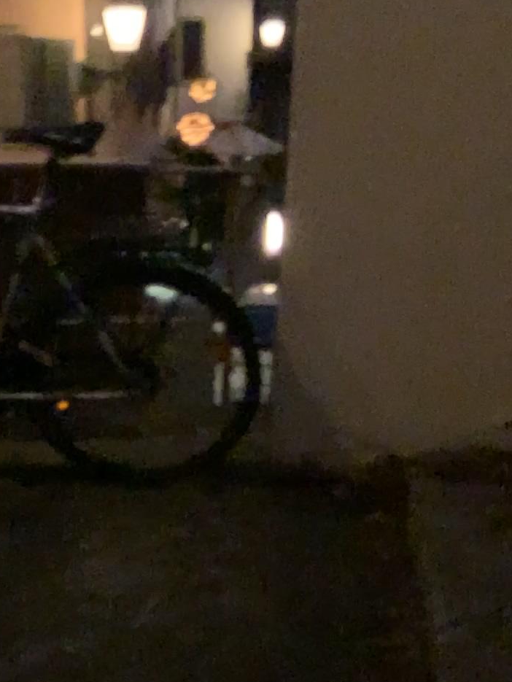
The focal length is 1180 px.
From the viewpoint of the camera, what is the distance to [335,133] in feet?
10.6

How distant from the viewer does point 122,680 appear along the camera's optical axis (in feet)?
8.34

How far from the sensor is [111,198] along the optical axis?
3.42 meters

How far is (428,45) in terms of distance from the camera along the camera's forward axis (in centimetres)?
314

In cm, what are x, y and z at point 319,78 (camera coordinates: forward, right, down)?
(316, 16, -68)

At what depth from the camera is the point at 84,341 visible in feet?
11.2

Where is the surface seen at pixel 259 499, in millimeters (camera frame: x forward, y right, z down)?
(3424, 10, 463)

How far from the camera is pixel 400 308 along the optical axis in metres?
3.37

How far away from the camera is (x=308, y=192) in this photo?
3.28 metres

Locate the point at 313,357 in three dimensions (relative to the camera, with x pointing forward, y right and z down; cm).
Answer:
(344, 17, 5)

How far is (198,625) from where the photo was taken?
9.12 feet

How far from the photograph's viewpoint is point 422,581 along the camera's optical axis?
292cm
